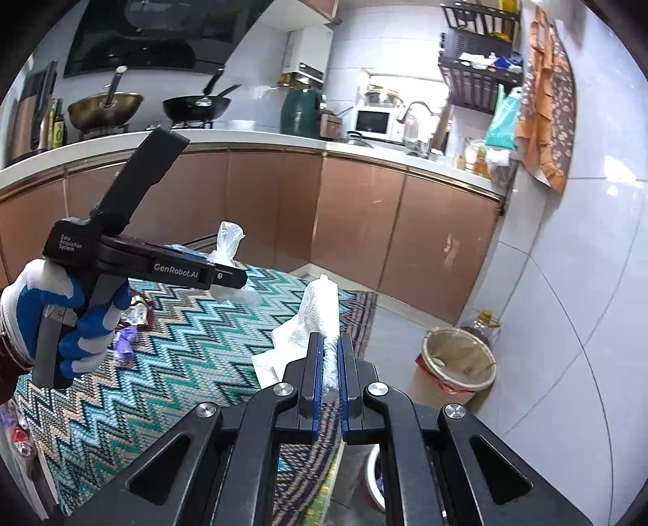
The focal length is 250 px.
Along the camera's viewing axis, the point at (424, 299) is 46.6 inches out.
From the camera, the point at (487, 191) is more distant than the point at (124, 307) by 28.0 inches.
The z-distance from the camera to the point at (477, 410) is 23.8 inches.
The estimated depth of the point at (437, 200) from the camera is 38.9 inches.
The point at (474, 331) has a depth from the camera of 32.0 inches.
